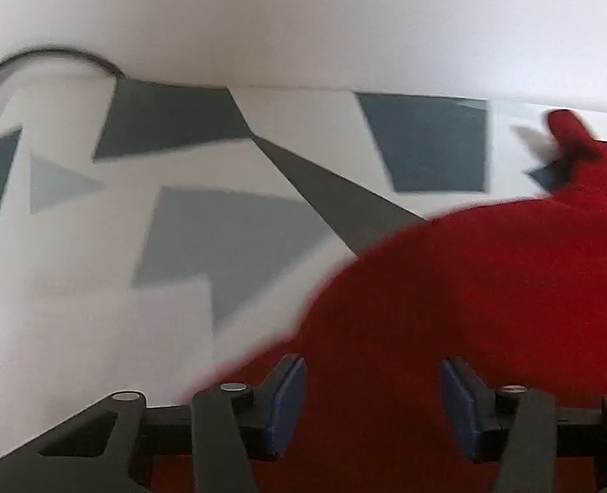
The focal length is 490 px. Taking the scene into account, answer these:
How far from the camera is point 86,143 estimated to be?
0.292m

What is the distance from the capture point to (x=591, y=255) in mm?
233

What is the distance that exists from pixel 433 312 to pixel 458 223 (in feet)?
0.207

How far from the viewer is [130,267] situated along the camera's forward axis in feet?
0.769

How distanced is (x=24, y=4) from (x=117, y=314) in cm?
22.8

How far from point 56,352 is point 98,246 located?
63mm

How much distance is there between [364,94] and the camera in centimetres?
34.4

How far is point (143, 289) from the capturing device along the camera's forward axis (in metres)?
0.226

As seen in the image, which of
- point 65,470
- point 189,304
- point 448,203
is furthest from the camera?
point 448,203

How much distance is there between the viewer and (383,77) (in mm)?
347

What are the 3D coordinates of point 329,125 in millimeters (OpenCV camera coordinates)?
(16, -79, 315)

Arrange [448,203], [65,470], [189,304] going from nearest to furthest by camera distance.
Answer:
[65,470] → [189,304] → [448,203]

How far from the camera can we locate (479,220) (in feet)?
0.833

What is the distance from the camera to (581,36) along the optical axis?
32.3 centimetres

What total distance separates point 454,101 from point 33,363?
1.067 ft

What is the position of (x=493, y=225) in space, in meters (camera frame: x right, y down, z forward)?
(0.101, -0.012, 0.250)

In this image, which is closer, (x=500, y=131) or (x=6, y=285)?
(x=6, y=285)

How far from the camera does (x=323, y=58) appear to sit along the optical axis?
1.090ft

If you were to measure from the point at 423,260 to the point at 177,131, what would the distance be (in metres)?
0.175

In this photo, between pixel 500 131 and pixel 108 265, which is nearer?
pixel 108 265

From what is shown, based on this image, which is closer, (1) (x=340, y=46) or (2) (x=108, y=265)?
(2) (x=108, y=265)

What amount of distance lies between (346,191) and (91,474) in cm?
22.7

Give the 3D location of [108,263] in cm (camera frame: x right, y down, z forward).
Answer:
(-9.9, 0.8, 23.7)
